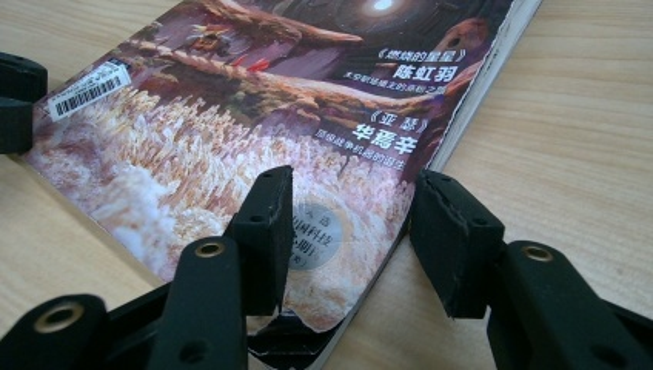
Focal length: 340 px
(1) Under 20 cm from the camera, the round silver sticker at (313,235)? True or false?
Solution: true
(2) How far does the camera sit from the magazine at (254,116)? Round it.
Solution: 13 cm
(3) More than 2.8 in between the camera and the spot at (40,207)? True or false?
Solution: true
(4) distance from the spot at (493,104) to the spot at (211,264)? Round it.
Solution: 13 cm
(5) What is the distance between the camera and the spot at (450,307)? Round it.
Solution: 8 cm
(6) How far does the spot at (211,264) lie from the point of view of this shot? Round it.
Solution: 6 cm
